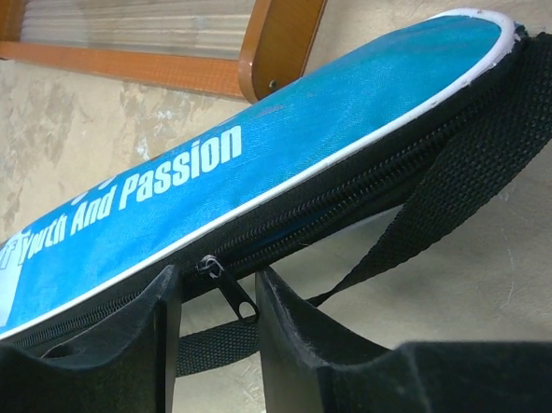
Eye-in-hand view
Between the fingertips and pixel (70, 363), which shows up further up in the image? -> The fingertips.
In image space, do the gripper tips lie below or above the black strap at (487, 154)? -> Below.
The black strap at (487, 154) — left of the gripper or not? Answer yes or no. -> No.
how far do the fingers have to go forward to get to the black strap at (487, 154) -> ~9 mm.
